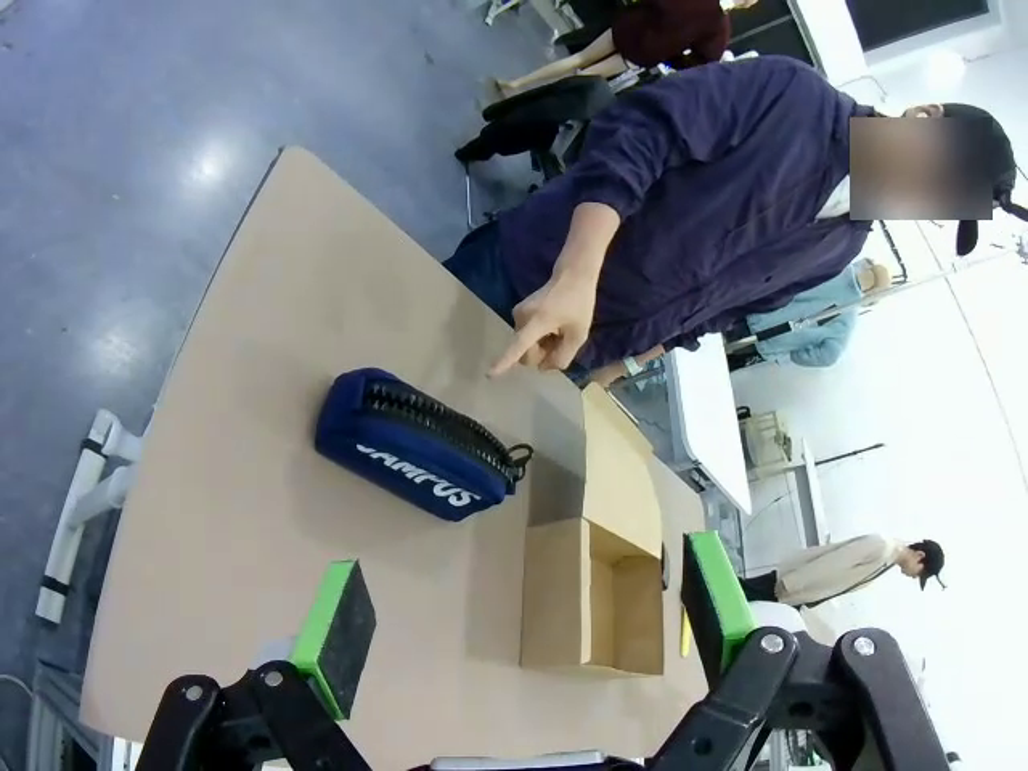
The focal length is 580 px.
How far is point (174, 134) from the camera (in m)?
1.326
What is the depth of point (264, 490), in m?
0.452
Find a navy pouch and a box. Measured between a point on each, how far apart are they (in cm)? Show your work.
Navy pouch: pixel (383, 429), depth ≈ 48.3 cm
Box: pixel (580, 558), depth ≈ 67.7 cm
Difference in the image plane ≈ 25.2 cm
Depth difference = 67.7 - 48.3 = 19.4 cm
Straight-line distance = √(difference in the image plane² + depth difference²) = √(25.2² + 19.4²) = 31.8 cm
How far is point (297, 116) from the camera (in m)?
1.752
